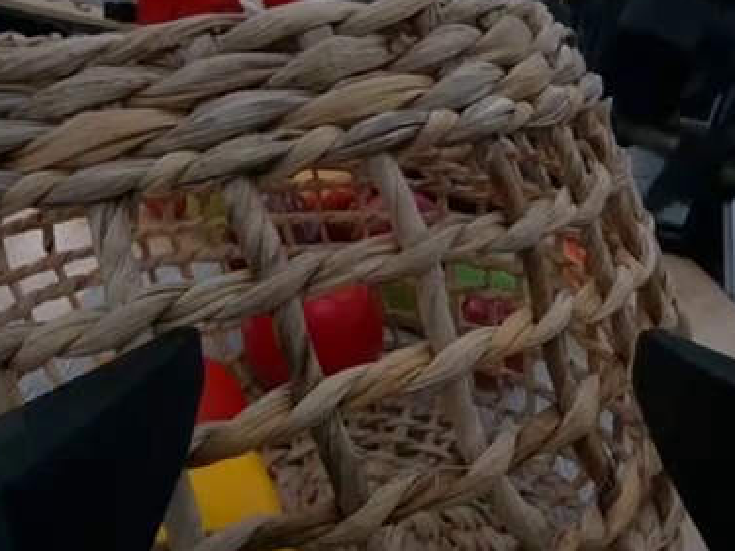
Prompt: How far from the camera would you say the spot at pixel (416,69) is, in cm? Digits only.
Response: 12.2

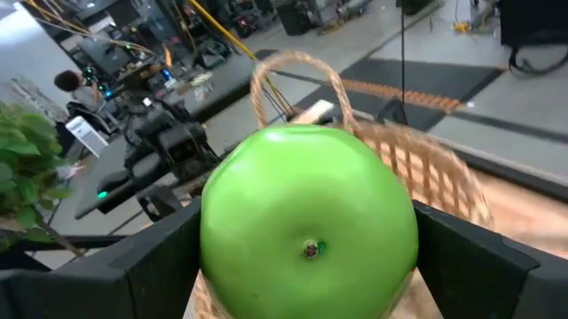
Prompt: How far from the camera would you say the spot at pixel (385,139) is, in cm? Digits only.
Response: 36.4

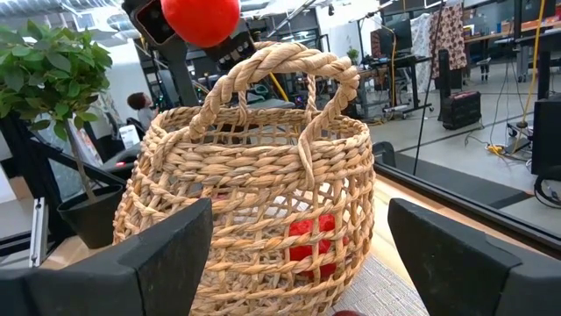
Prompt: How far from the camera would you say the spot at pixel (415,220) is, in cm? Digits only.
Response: 9.0

